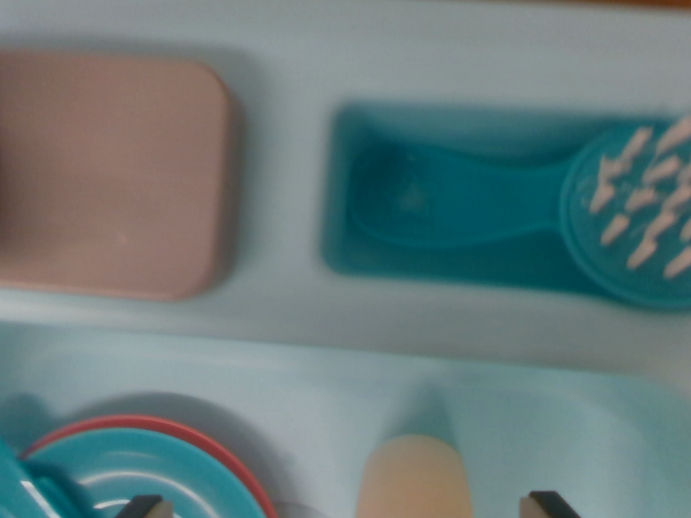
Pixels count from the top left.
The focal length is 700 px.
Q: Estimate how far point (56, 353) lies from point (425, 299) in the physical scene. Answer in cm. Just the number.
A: 12.8
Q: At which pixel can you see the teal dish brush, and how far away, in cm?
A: (526, 207), 16.4 centimeters
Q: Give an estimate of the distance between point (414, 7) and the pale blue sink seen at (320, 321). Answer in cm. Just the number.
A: 7.1
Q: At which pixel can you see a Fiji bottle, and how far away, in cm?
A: not in this picture
